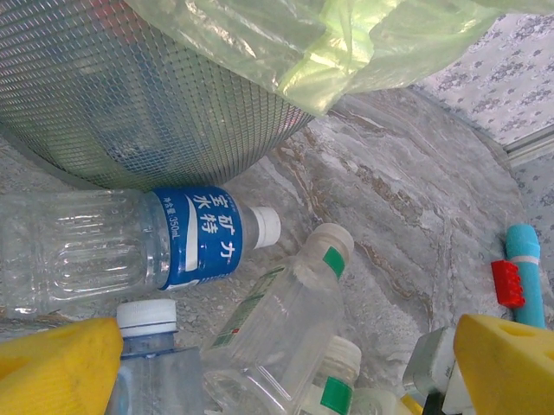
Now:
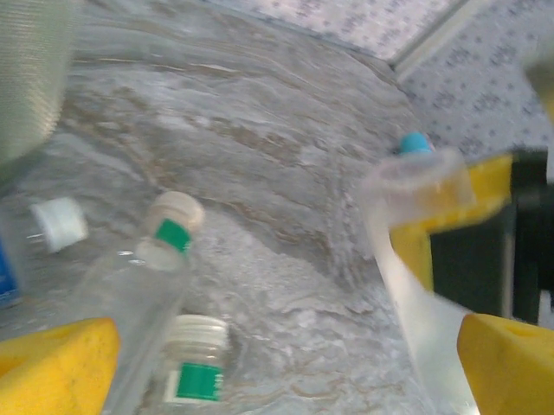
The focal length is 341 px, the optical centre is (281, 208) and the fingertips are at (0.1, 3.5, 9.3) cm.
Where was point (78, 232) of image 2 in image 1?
[274, 238]
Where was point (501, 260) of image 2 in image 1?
out of view
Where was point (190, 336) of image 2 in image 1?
[338, 356]
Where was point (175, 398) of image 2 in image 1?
[319, 404]
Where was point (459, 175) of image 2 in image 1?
out of view
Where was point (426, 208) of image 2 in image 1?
out of view
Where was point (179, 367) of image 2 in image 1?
[325, 379]
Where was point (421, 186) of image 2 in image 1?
out of view
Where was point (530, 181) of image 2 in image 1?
out of view
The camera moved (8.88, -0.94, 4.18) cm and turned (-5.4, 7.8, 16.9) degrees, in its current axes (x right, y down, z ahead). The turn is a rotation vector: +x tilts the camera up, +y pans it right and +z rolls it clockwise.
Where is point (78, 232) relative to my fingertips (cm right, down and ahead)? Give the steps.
Match in image 1: (274, 238)
Lens distortion: small
With the camera's turn undone = (274, 238) rotated by (5.4, -7.8, -16.9) degrees = (232, 214)
Parallax in x = 232 - 78 = 154 px
Pixels from centre = 232 - 281 = -49 px
Depth = (focal length * move right - pixels from centre * move ahead) / parallax = (341 * 8.88 - (-49) * 4.18) / 154 = (3028.08 - (-204.82)) / 154 = 3232.9 / 154 = 21.0 cm
Right of the camera ~ -12.7 cm
Down from the camera ~ 1.5 cm
From the fingertips = (right, down, depth) - fingertips = (-12.7, 1.5, 21.0) - (0.1, 3.5, 9.3) = (-12.8, -2.0, 11.7) cm
Would the fingertips close on that exact spot? no
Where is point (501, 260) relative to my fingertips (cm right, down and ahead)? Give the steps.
Match in image 1: out of view, so can't triangulate
Estimated depth ~ 14.7 cm
Right of the camera = (x - centre x) * depth / focal length = (501 - 281) * 14.7 / 341 = 9.5 cm
Down from the camera = (y - centre y) * depth / focal length = (260 - 208) * 14.7 / 341 = 2.2 cm
From the fingertips = (right, down, depth) - fingertips = (9.5, 2.2, 14.7) - (0.1, 3.5, 9.3) = (9.4, -1.3, 5.4) cm
Would the fingertips close on that exact spot? no
